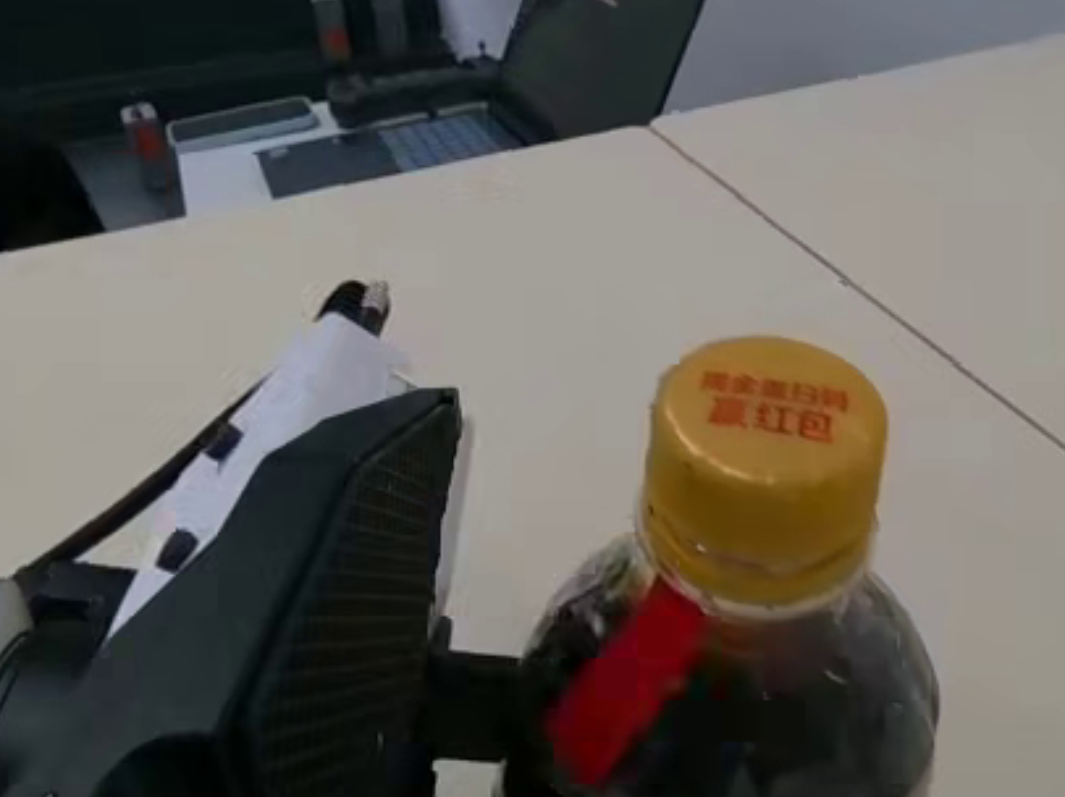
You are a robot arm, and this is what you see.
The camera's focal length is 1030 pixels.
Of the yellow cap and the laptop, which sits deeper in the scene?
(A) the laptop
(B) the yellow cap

(A) the laptop

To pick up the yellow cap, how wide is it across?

2.5 cm.

